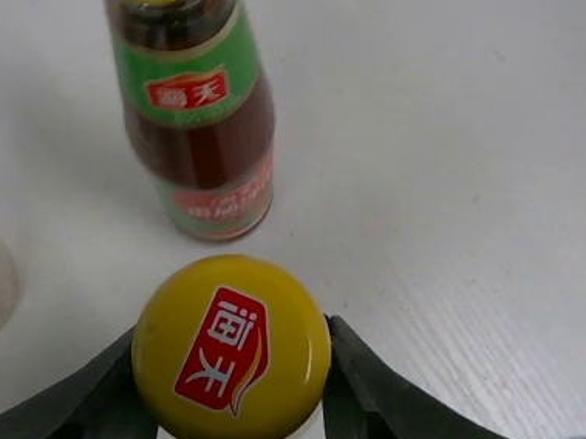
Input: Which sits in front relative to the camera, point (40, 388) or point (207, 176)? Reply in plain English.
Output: For point (40, 388) versus point (207, 176), closer to the camera is point (207, 176).
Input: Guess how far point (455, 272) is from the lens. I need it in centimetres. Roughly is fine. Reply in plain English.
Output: From the look of it, point (455, 272) is 30 cm from the camera.
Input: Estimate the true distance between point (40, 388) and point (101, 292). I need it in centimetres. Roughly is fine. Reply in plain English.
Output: The real-world distance between point (40, 388) and point (101, 292) is approximately 5 cm.
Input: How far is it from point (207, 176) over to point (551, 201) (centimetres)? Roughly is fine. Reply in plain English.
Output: The straight-line distance between point (207, 176) and point (551, 201) is 19 cm.
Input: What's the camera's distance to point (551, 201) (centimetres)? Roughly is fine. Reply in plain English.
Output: The depth of point (551, 201) is 31 cm.
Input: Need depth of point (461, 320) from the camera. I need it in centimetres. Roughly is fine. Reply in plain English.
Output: In this image, the depth of point (461, 320) is roughly 29 cm.
